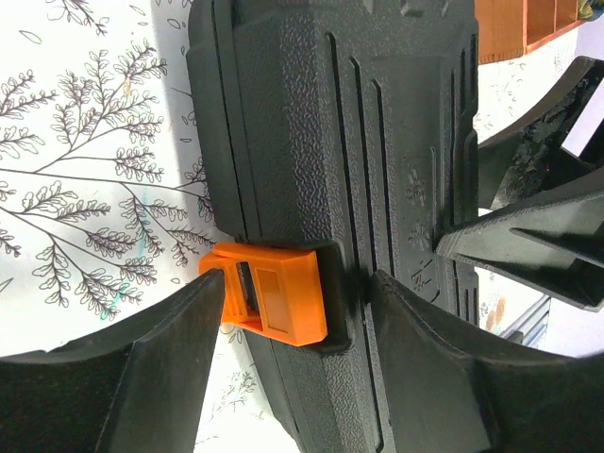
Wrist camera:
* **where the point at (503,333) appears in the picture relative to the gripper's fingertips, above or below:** below
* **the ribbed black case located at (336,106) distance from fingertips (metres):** 0.068
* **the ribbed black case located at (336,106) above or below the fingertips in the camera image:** above
